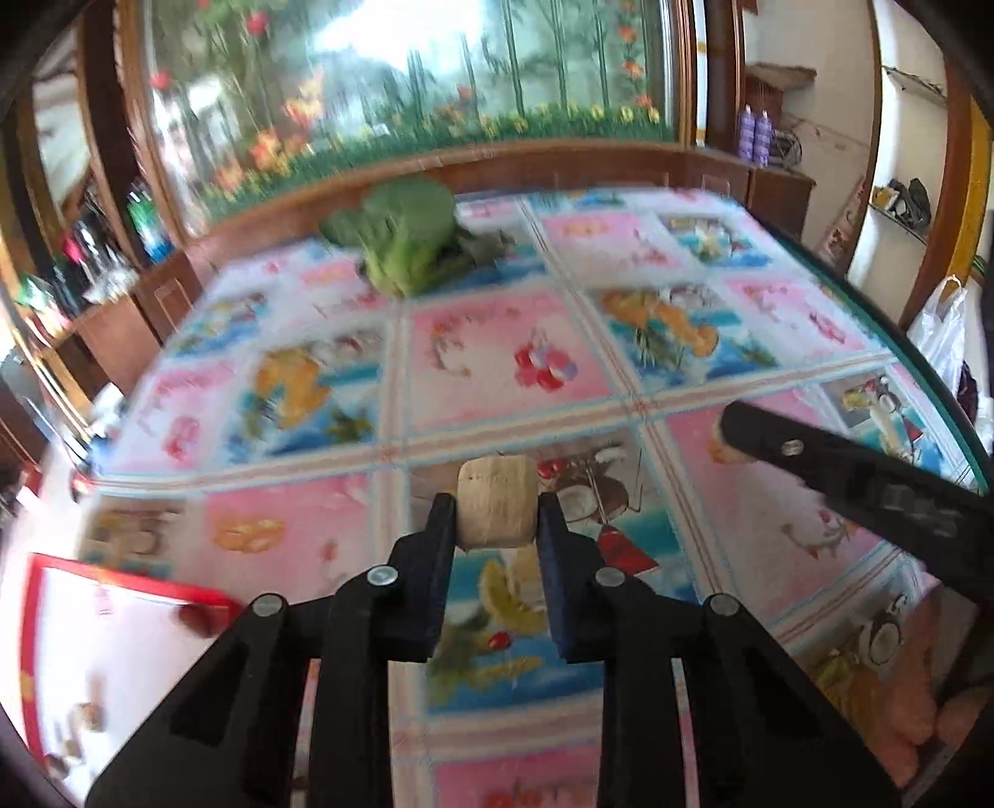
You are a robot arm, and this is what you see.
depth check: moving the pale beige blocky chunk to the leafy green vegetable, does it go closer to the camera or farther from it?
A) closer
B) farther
B) farther
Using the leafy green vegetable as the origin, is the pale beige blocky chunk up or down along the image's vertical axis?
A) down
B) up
A) down
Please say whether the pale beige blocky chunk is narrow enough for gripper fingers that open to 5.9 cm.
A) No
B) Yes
B) Yes
